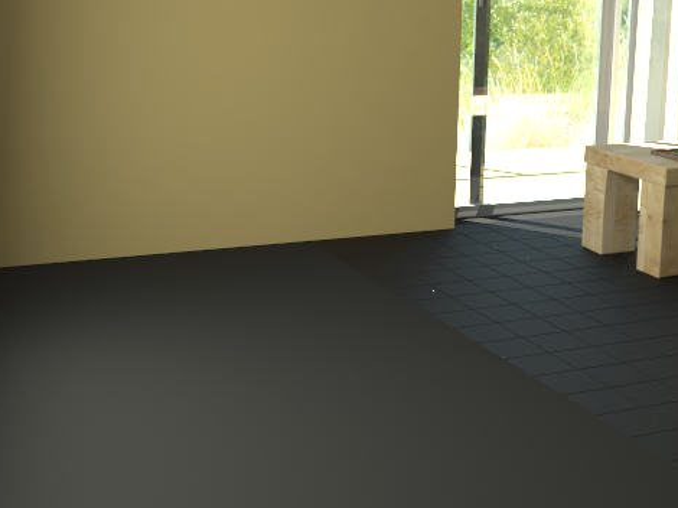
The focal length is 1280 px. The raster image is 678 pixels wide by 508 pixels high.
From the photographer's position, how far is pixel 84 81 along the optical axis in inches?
177

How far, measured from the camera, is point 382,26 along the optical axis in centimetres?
490

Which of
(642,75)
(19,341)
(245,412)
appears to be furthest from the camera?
(642,75)

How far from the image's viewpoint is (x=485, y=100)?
17.5 ft

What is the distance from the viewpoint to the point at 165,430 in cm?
314

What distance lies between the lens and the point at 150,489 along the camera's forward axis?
282cm

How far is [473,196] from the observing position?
543 cm

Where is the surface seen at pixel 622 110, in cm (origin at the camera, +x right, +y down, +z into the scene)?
(128, -64, 566)

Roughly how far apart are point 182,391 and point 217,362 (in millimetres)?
234

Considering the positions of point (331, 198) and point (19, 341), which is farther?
point (331, 198)

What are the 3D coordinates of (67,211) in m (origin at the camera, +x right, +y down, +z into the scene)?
(-0.95, -0.15, 4.60)

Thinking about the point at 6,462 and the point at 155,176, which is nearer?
the point at 6,462

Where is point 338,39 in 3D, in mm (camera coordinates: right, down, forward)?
(-4, -814, 4838)

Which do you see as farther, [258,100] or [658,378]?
[258,100]

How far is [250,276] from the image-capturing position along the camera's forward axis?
4485 mm

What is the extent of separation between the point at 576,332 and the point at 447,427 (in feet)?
2.91

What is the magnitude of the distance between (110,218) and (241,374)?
1344 millimetres

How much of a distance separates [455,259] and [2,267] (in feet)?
5.24

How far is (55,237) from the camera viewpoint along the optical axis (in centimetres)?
461

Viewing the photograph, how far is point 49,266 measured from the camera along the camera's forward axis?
15.0 feet

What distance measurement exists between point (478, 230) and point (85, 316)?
181cm

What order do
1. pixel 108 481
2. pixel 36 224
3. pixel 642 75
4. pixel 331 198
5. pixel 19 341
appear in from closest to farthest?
pixel 108 481, pixel 19 341, pixel 36 224, pixel 331 198, pixel 642 75

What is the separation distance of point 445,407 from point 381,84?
1.97 meters
